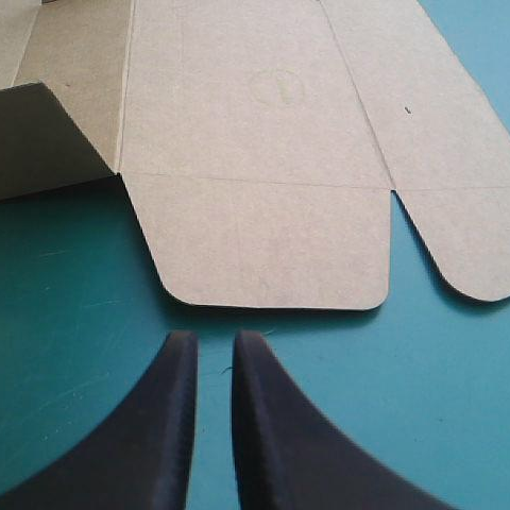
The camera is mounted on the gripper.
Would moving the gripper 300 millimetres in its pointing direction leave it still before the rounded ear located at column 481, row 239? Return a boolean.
False
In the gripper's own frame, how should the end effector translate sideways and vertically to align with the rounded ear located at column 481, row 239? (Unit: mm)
164 millimetres right, then 45 millimetres down
